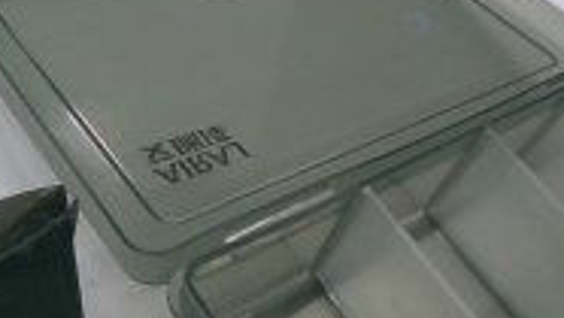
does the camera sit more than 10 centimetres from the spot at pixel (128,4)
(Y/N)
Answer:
Y
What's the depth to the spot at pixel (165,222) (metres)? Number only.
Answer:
0.167
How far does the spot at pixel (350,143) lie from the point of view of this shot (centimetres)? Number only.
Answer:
22.2
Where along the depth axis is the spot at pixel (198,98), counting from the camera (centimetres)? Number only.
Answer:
21.7
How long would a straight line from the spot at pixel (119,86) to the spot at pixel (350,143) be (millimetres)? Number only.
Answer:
76
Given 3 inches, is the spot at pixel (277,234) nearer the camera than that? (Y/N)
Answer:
N
